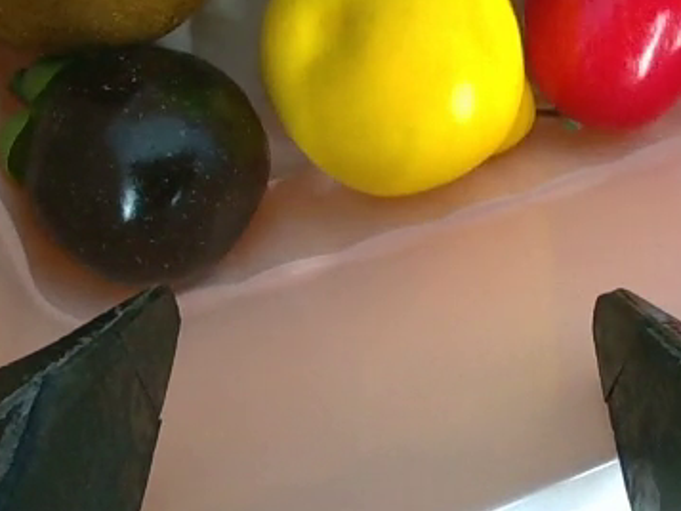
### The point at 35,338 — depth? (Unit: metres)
Estimated at 0.18 m.

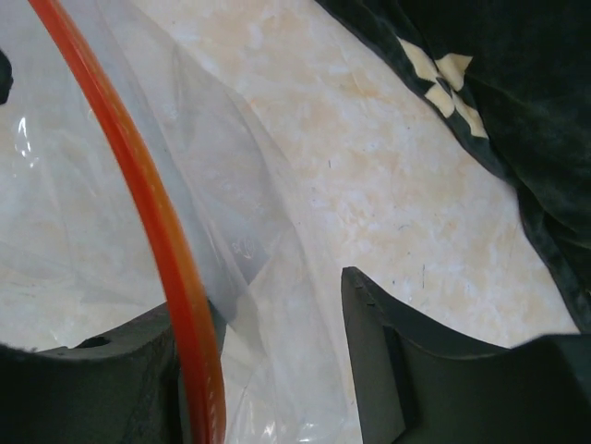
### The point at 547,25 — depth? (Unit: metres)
Estimated at 0.31 m.

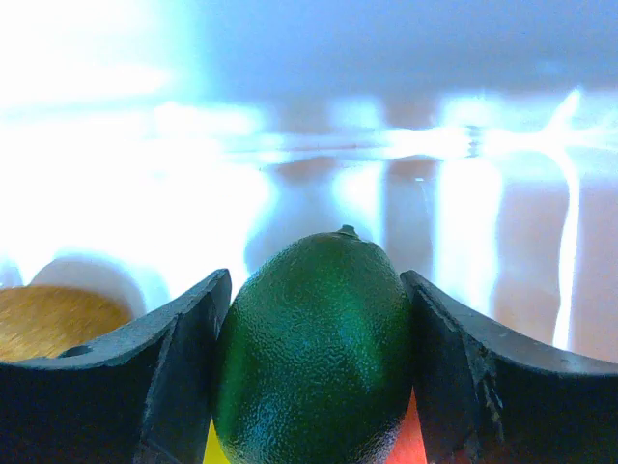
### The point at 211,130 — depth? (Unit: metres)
Estimated at 0.15 m.

